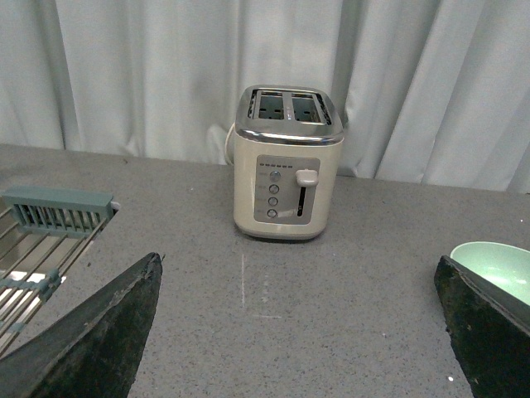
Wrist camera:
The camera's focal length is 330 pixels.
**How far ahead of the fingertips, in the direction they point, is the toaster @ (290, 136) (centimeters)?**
32.5 centimeters from the fingertips.

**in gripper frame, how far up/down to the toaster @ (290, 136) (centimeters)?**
Shift 6.8 centimeters down.

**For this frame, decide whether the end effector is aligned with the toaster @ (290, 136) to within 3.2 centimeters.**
no

